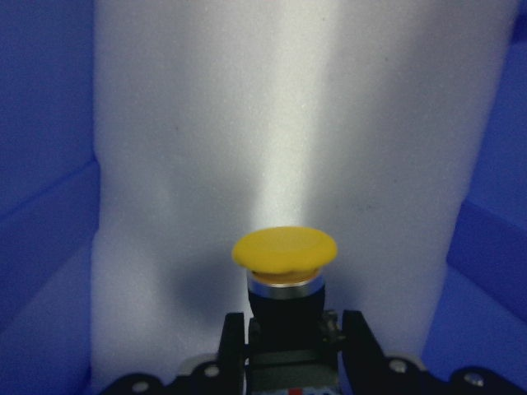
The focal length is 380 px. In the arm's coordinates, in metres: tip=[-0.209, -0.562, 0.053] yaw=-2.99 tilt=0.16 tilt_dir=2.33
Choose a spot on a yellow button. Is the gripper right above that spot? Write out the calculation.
Yellow button: at (281, 250)
Spot straight below the gripper: (293, 335)
Offset right in the image: about -0.006 m
Offset up in the image: about 0.042 m
Image right, in the arm's axes = (cos(yaw), sin(yaw)) = (cos(-2.99), sin(-2.99)) = (-0.989, -0.151)
Image up, in the arm's axes = (-sin(yaw), cos(yaw)) = (0.151, -0.989)
Move = offset right * image right + offset up * image up = -0.006 * (-0.989, -0.151) + 0.042 * (0.151, -0.989) = (0.012, -0.041) m
Goal = tip + move = (-0.209, -0.562) + (0.012, -0.041) = (-0.197, -0.603) m
Distance to move = sqrt(0.012^2 + (-0.041)^2) = 0.043 m
Lined up (within 0.02 m)? 0.043 >= 0.02, so no
